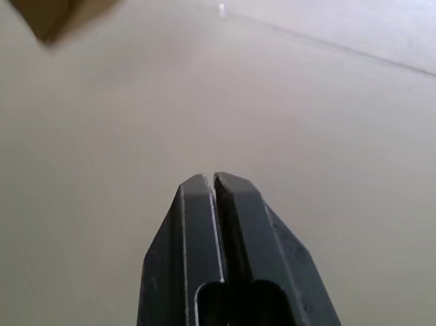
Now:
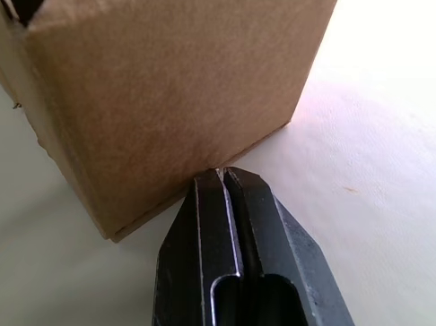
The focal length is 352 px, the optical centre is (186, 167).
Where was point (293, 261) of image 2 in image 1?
on the gripper
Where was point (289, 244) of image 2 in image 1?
on the gripper
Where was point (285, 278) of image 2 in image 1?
on the gripper
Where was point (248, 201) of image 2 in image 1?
on the gripper
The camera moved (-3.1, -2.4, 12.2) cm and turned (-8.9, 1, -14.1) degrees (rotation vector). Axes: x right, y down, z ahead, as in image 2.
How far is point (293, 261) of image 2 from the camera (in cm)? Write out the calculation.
Same point in image 1: it moves with the camera, so can't triangulate
Estimated depth ~ 6.1 cm
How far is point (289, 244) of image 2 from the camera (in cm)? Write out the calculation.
Same point in image 1: it moves with the camera, so can't triangulate
Estimated depth ~ 6.4 cm
